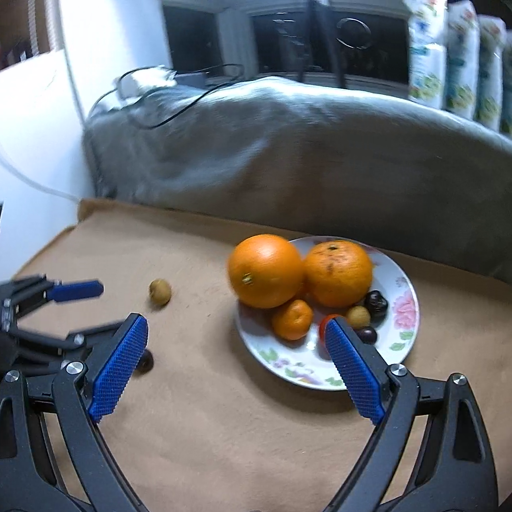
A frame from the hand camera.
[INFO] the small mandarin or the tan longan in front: The small mandarin.
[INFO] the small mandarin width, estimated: 38 mm.
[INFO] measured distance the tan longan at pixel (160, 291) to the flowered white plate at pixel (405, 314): 255 mm.
